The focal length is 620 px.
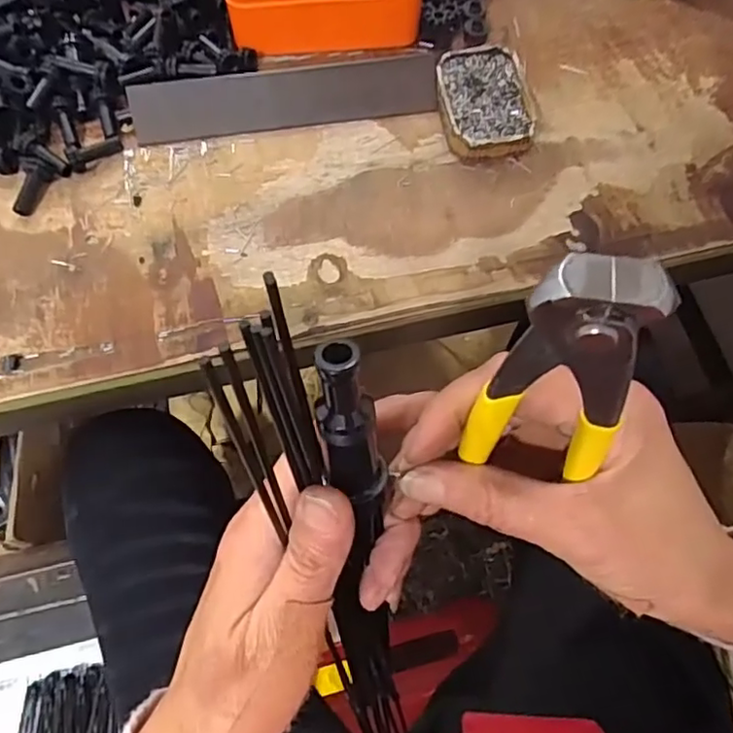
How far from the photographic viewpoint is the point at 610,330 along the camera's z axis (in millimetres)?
142

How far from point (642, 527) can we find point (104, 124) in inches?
16.93

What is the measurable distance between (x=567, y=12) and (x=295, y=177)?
0.260 m

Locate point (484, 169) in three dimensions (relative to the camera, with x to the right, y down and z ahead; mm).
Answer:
(83, -138, 435)

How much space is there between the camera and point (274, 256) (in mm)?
412

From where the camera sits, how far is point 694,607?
218 millimetres

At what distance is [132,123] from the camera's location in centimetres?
44.2

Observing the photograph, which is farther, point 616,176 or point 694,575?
point 616,176

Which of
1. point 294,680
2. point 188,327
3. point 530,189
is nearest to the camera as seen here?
point 294,680

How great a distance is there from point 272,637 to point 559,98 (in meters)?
0.422

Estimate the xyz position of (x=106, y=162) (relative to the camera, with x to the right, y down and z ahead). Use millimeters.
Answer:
(-184, -144, 438)

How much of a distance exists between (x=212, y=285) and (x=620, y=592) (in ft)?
0.971

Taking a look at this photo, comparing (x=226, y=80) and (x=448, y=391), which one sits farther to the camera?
(x=226, y=80)

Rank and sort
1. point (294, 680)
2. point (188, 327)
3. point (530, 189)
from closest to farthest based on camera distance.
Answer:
point (294, 680) → point (188, 327) → point (530, 189)

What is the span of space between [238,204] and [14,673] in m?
0.925

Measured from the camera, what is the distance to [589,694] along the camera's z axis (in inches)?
16.39

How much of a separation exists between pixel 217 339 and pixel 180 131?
0.167 m

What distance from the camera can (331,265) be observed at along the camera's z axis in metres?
0.409

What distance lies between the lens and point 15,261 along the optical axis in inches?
16.03

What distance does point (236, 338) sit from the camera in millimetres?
389

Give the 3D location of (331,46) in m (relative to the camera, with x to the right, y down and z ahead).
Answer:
(-0.027, -0.249, 0.482)

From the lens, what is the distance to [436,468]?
0.721ft
